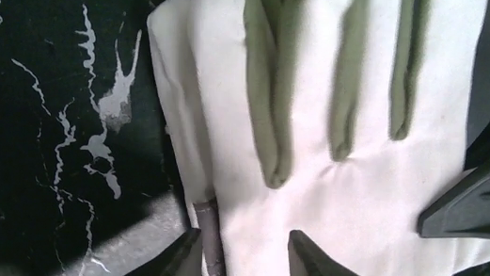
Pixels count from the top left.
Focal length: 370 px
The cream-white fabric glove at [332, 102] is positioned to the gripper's right.
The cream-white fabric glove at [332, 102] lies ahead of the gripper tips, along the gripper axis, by 5 cm.
